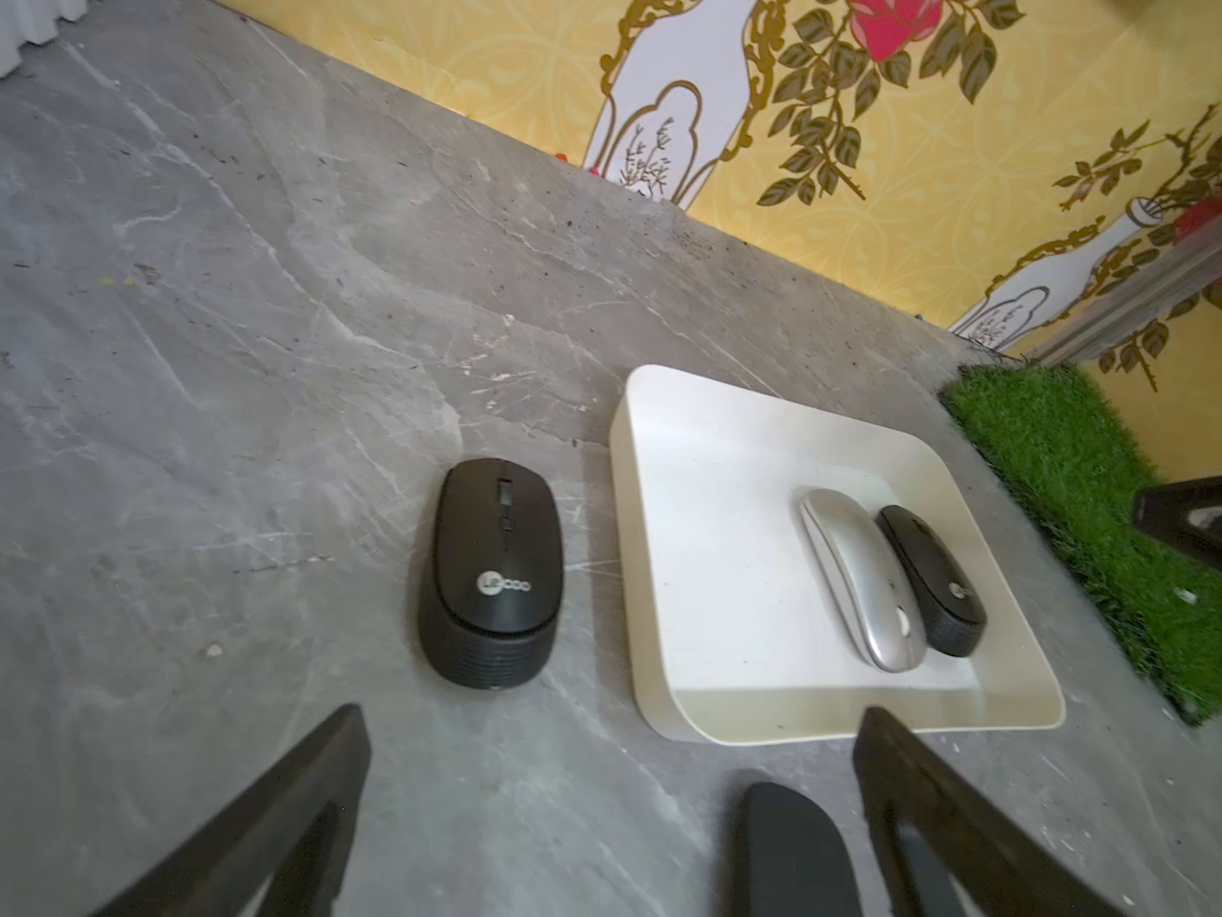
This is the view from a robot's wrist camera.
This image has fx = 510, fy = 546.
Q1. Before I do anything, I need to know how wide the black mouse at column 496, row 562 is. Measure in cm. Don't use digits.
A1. Six centimetres

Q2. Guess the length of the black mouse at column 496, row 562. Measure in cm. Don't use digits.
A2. Ten centimetres

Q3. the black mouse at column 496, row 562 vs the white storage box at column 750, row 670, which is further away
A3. The white storage box

